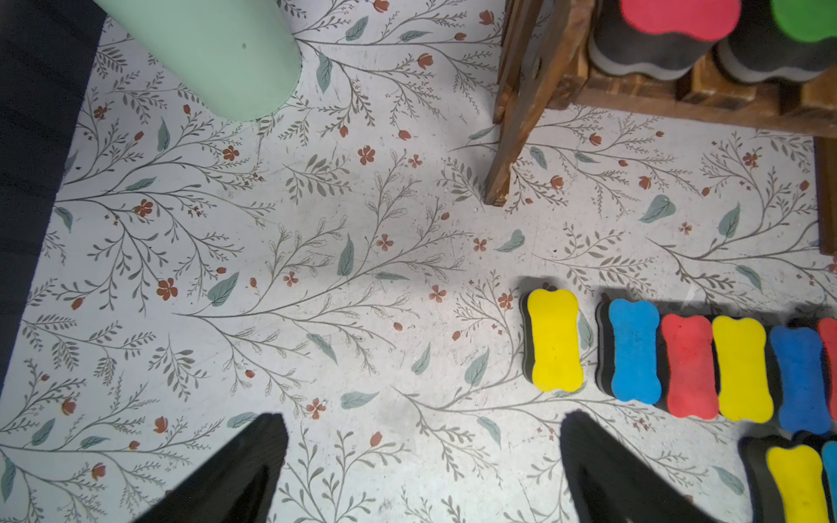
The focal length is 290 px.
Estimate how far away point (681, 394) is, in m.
0.214
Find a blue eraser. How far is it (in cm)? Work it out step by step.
Location: (634, 318)
Edge pixels: (614, 352), (656, 351)
Apparent span = sqrt((656 - 614)**2 + (352 - 351)**2) = 42 px
True span ~ 3.1 cm
Distance from the camera = focal length * true span / apparent span = 290 * 3.1 / 42 = 21.4 cm
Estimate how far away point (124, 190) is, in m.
0.272
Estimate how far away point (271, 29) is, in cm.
23.4
